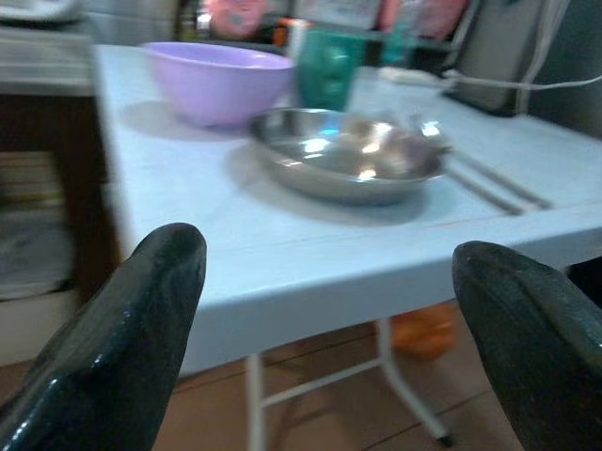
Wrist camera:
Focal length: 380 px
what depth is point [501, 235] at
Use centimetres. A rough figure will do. around 27 centimetres
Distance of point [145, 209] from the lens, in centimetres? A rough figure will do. around 23 centimetres
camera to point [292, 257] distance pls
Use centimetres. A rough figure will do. around 21 centimetres
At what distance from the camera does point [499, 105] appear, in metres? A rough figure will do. around 0.71 metres
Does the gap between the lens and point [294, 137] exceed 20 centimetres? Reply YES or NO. YES
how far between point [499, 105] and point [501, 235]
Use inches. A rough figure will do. around 21 inches
